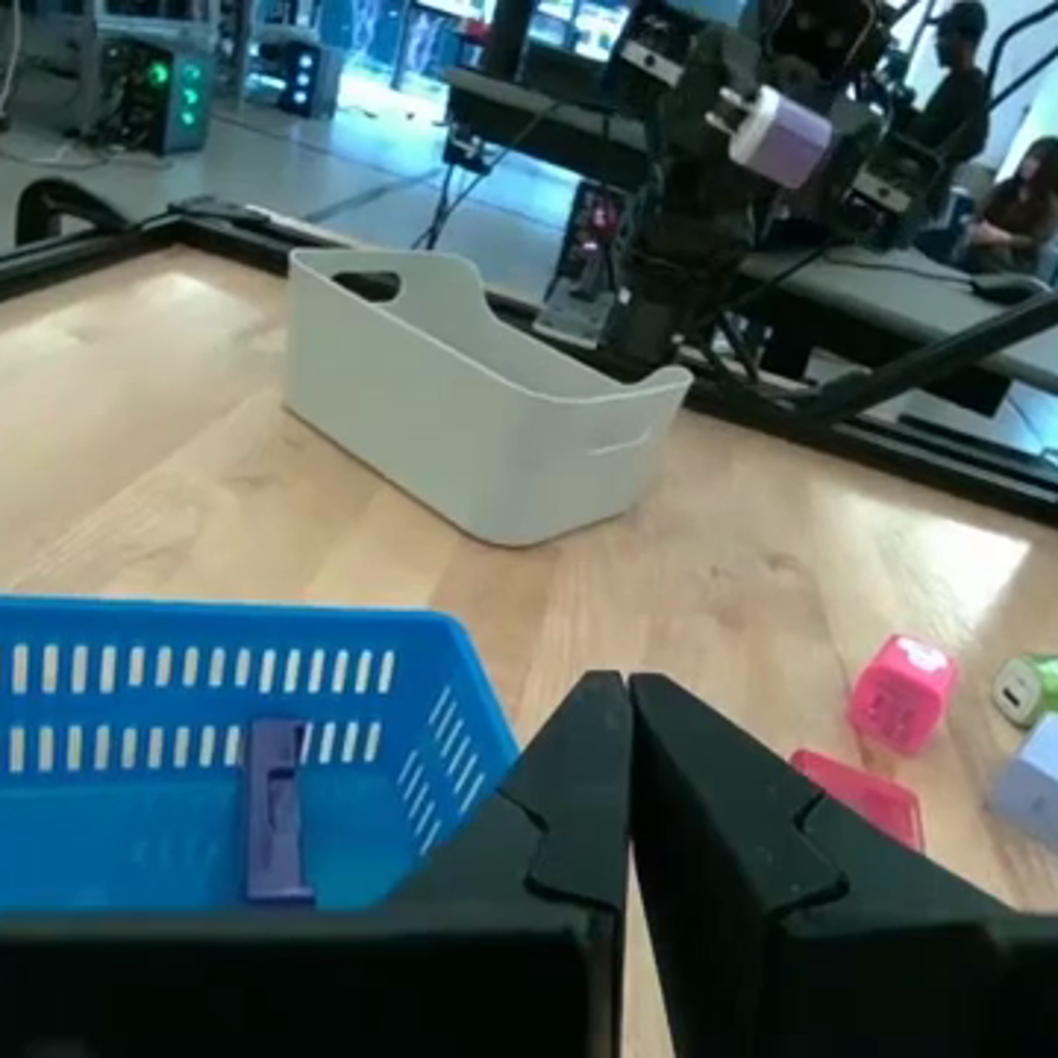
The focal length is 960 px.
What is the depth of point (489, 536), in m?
0.452
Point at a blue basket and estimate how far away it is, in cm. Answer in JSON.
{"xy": [19, 777], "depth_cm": 25.8}
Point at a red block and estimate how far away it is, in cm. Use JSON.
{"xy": [900, 692], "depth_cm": 39.3}
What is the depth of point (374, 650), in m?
0.284
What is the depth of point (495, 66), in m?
1.153
